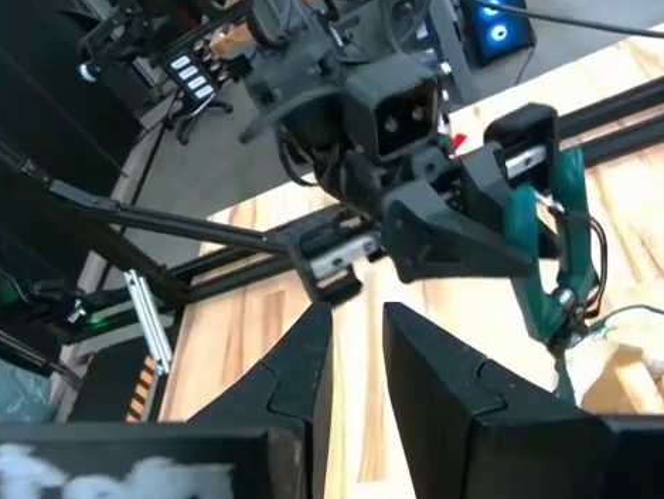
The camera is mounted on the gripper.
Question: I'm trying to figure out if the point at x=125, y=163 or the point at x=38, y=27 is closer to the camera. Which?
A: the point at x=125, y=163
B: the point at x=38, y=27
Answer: B

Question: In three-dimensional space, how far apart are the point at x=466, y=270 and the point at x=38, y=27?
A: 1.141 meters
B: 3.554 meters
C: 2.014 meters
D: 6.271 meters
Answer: B

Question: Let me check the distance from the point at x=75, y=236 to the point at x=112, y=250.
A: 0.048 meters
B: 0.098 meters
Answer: A

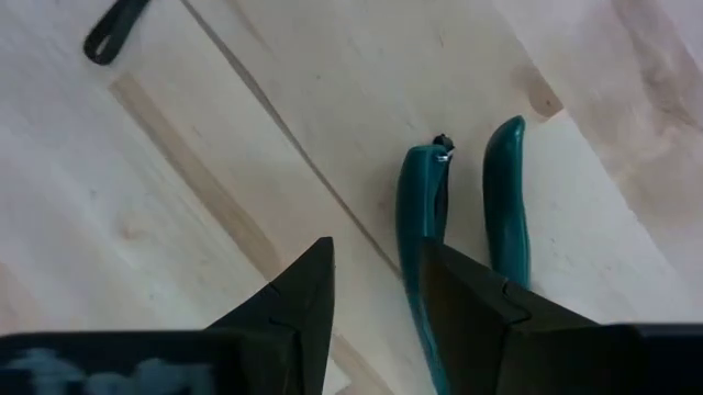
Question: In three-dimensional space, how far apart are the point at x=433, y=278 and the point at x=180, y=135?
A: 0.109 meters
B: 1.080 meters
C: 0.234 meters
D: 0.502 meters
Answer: A

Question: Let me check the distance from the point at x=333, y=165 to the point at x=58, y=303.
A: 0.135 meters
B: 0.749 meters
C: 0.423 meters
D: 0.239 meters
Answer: A

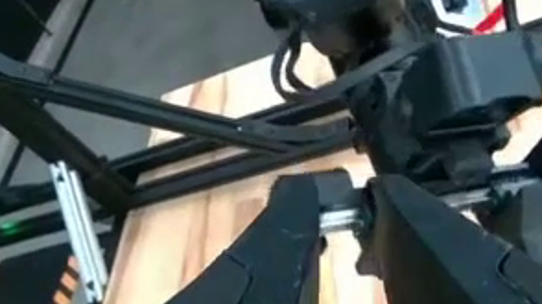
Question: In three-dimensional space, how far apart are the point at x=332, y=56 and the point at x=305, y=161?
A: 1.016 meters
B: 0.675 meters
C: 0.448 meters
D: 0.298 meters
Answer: D

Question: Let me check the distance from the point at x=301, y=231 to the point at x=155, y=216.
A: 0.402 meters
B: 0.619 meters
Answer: B

